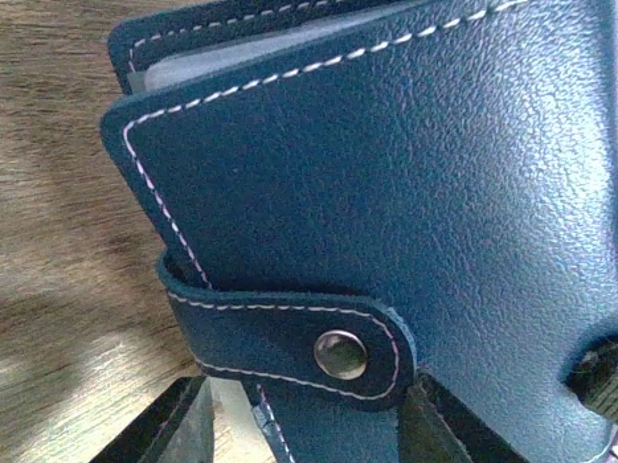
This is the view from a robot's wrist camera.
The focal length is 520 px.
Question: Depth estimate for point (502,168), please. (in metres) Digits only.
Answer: 0.072

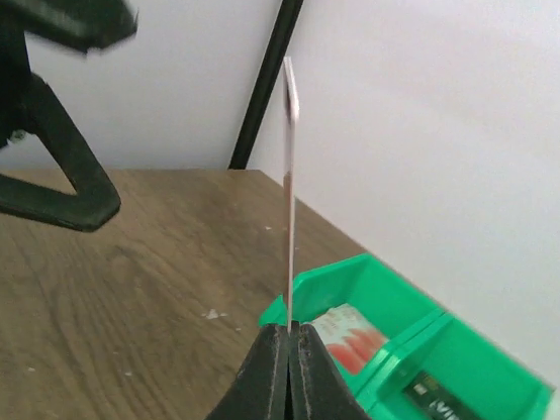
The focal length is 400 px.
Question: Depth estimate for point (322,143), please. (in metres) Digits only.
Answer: 0.781

